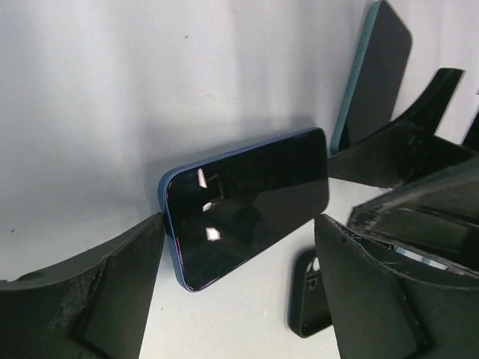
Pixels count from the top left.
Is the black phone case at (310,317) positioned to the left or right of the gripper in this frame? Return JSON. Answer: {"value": "right"}
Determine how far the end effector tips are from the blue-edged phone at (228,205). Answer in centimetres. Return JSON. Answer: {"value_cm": 2.6}
